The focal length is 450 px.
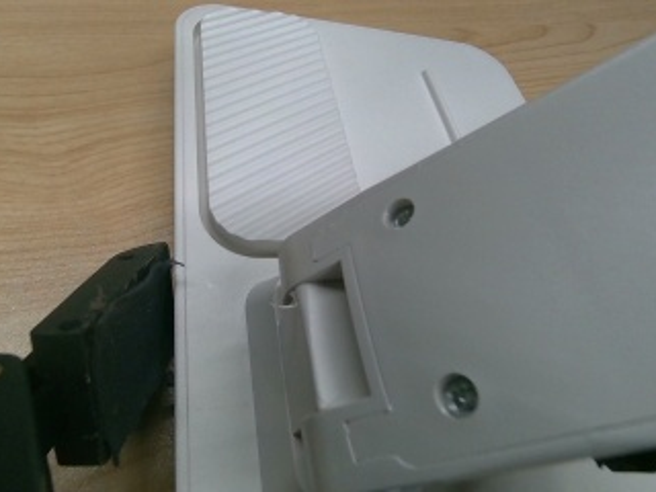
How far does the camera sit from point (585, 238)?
1.95 inches

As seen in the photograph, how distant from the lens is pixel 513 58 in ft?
0.674

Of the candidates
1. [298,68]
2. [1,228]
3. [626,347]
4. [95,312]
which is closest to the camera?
[626,347]

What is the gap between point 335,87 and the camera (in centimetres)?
13.7

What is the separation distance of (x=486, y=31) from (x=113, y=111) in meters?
0.172

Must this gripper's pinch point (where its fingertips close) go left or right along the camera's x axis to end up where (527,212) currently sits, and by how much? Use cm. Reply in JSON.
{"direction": "right", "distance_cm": 2.3}

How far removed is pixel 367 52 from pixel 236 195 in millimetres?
83

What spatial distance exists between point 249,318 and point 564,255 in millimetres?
60

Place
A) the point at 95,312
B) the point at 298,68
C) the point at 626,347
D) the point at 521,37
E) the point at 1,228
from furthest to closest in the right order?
the point at 521,37 > the point at 298,68 > the point at 1,228 > the point at 95,312 > the point at 626,347

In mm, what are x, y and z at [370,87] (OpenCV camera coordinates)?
(13, -51, 143)

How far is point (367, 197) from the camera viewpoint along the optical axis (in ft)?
0.223

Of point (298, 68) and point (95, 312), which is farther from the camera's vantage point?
point (298, 68)

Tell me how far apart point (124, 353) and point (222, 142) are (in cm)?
5.9

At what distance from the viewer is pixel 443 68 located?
0.164 metres

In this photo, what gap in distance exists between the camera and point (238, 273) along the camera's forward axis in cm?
9.6

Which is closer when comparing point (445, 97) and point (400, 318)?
point (400, 318)

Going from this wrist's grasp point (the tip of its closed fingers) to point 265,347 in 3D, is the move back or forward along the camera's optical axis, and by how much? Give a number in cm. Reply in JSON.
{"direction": "back", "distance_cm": 2.7}

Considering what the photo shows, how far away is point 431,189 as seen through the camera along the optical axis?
6.2cm

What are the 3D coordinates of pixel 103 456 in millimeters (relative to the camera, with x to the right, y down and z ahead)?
(-34, 32, 64)

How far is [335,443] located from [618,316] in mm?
37

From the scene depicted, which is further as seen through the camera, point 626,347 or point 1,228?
point 1,228

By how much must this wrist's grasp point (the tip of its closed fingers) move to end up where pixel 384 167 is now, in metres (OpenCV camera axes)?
(0.015, -0.030, 0.011)

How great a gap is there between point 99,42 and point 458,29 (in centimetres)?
15.4

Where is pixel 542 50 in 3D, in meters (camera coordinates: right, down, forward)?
(0.100, -0.092, 0.217)

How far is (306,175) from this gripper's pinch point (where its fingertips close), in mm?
26

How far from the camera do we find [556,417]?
46 mm

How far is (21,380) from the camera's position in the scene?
0.187 ft
